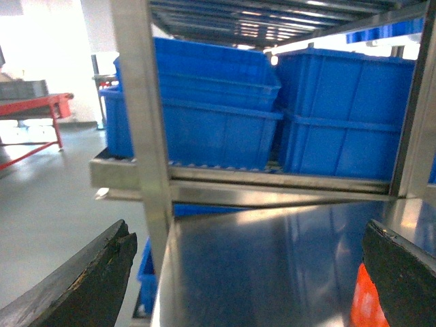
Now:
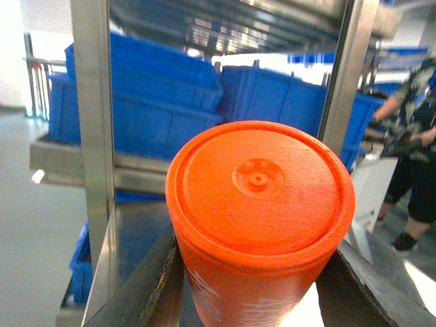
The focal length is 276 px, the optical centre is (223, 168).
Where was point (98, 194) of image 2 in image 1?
[156, 208]
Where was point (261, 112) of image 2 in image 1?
[327, 101]
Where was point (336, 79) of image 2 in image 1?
[429, 46]
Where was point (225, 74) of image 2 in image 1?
[281, 62]
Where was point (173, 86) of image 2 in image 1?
[225, 85]
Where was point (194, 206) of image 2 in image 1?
moved
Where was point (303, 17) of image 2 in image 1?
out of view
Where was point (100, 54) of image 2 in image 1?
[145, 62]
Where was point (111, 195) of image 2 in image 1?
[169, 208]
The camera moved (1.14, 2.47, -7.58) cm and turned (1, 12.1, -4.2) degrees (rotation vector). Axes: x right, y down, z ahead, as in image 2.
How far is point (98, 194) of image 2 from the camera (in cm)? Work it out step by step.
In image 1: (156, 208)
Lens distortion: small
With the camera's turn undone = (156, 208) rotated by (-1, -12.1, 4.2) degrees = (86, 209)
Parallax in y = 209 - 194 = 15 px
Pixels from centre = 209 - 168 = 41 px
Depth = (focal length * move down - pixels from centre * move ahead) / parallax = (276 * 2.47 - 41 * (-7.58)) / 15 = (681.72 - (-310.78)) / 15 = 992.5 / 15 = 66.2 cm
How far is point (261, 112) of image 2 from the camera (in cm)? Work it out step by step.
In image 1: (327, 101)
Lens distortion: small
With the camera's turn undone = (327, 101) rotated by (-1, -12.1, 4.2) degrees = (268, 115)
Parallax in x = 268 - 261 = 7 px, too small to triangulate
Depth ≈ 80.3 cm
